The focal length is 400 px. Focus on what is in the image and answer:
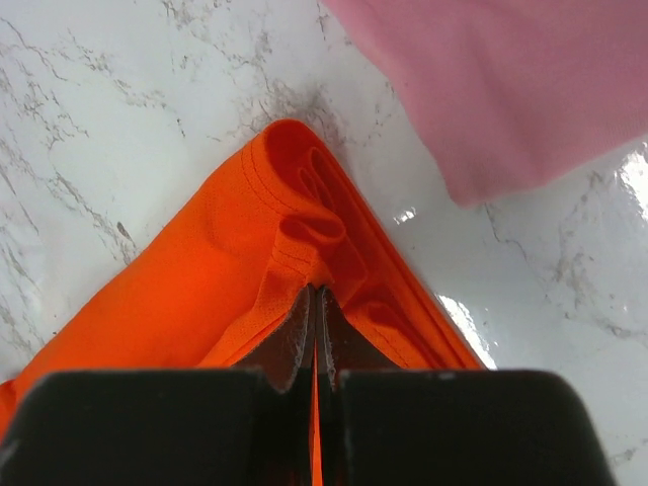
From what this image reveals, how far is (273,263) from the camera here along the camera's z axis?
0.157m

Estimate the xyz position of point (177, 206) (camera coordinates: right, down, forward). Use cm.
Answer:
(-7.9, -2.1, 21.5)

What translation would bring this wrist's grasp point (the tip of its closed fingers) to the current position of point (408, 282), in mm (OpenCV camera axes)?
(35, -6, 3)

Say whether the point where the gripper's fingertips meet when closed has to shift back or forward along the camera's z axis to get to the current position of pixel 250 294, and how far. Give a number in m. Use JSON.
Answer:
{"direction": "forward", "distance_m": 0.040}

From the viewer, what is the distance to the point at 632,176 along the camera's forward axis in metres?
0.110

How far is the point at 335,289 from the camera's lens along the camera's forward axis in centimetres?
15.0

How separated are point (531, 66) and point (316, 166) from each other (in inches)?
3.08

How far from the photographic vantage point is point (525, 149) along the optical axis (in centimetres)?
11.5

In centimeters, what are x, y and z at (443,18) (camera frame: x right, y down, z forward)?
(3.6, -6.6, 11.5)

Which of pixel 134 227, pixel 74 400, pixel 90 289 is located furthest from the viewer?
pixel 90 289

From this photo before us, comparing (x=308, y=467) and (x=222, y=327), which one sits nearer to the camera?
(x=308, y=467)

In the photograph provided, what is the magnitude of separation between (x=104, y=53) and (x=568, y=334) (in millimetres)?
250

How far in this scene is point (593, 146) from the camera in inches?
4.21

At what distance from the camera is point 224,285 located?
19.2 centimetres

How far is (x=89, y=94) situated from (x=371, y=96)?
0.579ft

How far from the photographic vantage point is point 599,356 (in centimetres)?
12.9

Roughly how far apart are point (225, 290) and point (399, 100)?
0.119 m

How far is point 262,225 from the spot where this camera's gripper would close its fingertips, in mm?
39

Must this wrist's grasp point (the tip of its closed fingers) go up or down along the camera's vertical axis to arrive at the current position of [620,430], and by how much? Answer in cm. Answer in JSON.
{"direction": "down", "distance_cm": 4.2}

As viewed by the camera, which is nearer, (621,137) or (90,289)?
(621,137)

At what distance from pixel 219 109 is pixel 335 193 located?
7.1 centimetres

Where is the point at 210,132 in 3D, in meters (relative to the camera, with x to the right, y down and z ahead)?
(-0.053, -0.053, 0.186)

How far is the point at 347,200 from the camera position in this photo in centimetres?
15.3

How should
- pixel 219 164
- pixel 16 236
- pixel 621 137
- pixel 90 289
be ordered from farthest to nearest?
1. pixel 16 236
2. pixel 90 289
3. pixel 219 164
4. pixel 621 137

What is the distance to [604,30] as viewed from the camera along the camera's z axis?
95 millimetres

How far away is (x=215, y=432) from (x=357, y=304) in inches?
5.00
